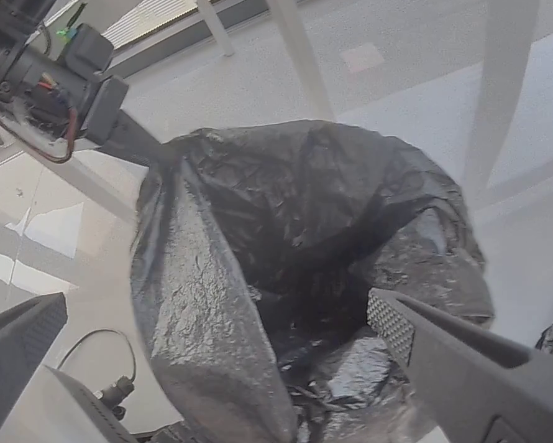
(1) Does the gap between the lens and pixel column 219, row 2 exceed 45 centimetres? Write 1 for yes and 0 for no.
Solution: 1
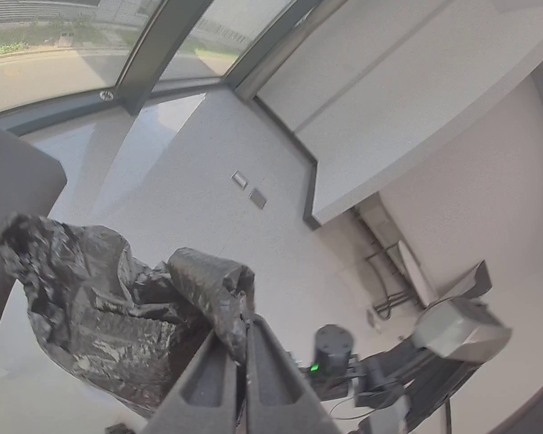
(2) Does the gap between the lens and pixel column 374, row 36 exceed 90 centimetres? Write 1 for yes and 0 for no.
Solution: 1
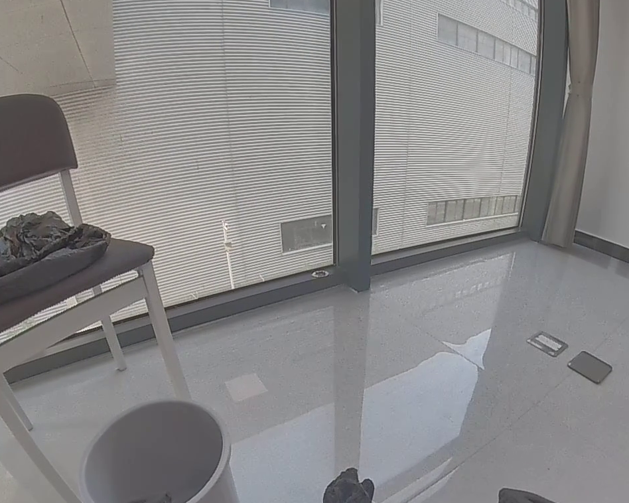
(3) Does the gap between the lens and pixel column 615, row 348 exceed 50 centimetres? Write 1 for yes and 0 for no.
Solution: 1
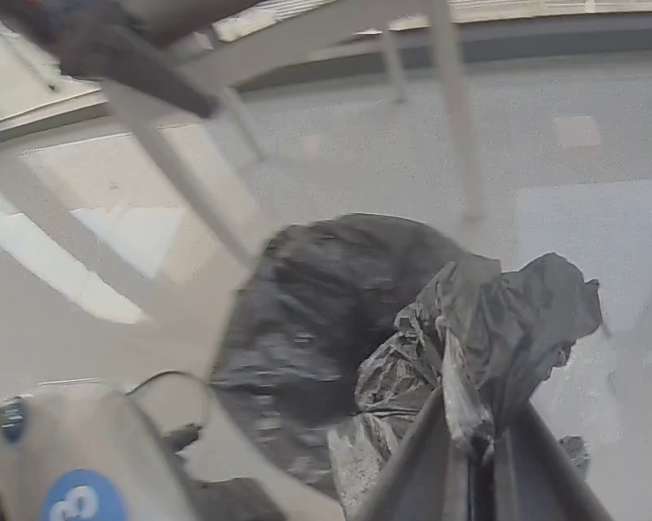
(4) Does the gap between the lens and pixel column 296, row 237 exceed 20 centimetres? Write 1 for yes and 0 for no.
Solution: 1
